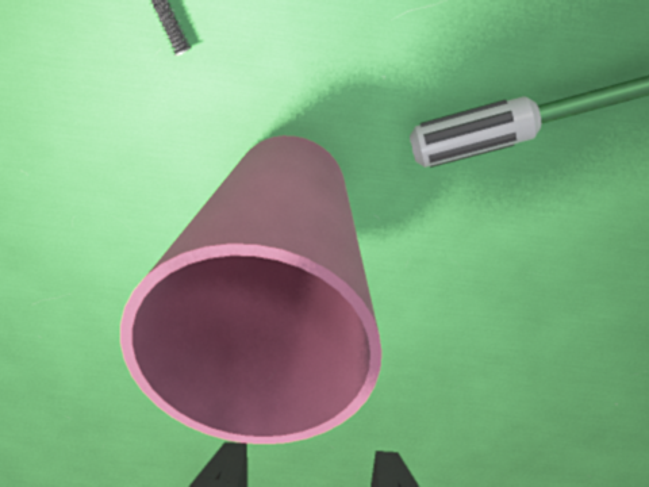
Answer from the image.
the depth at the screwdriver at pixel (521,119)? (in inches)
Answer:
7.7 in
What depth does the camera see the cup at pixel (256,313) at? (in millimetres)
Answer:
199 mm
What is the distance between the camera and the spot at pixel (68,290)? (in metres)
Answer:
0.265 m
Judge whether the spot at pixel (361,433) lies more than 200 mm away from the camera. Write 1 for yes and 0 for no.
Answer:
1
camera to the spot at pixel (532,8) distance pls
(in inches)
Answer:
7.6 in
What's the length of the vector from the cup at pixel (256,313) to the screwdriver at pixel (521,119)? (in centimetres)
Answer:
12.0 cm
